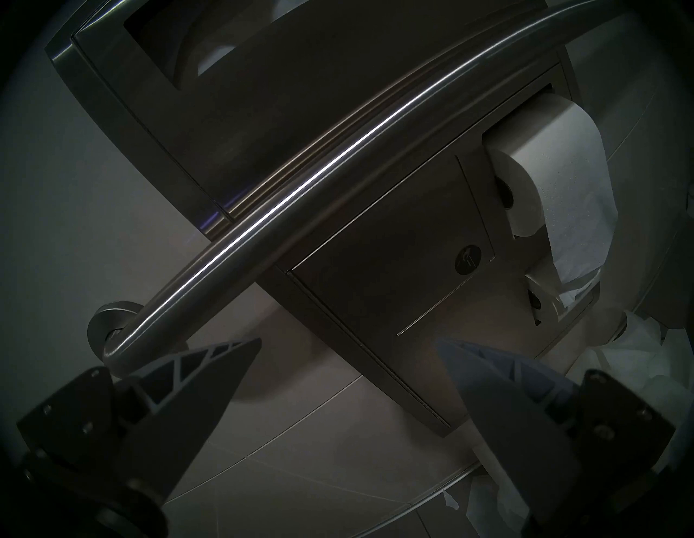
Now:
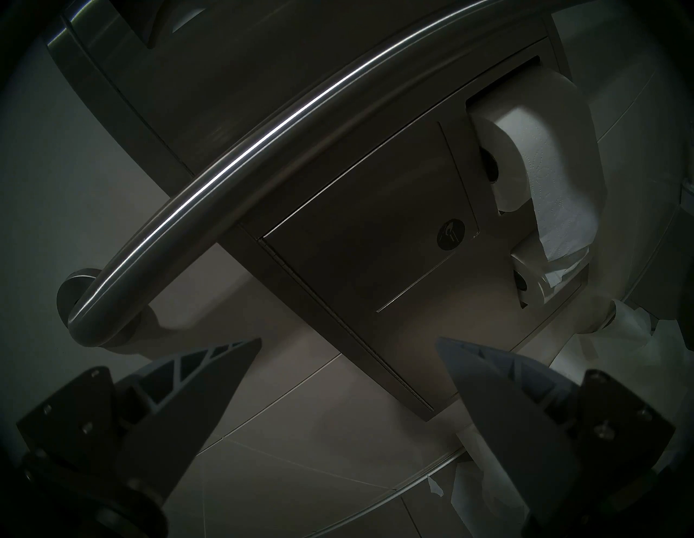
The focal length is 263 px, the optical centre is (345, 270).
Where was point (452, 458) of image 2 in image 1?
[468, 472]
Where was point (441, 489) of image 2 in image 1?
[456, 503]
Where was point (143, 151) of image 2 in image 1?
[177, 191]
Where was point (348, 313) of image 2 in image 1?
[370, 337]
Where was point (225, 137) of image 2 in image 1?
[256, 178]
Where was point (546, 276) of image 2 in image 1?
[559, 296]
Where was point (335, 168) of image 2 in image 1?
[359, 204]
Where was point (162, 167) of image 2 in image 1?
[197, 207]
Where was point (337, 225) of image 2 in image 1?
[360, 255]
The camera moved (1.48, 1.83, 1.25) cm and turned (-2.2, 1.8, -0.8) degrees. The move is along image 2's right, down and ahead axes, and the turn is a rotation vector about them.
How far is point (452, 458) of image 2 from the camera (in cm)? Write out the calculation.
Match in image 1: (468, 472)
Lens distortion: too large to triangulate
Depth ≈ 60.9 cm
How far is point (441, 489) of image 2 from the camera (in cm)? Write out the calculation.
Match in image 1: (456, 503)
Lens distortion: too large to triangulate
Depth ≈ 57.8 cm
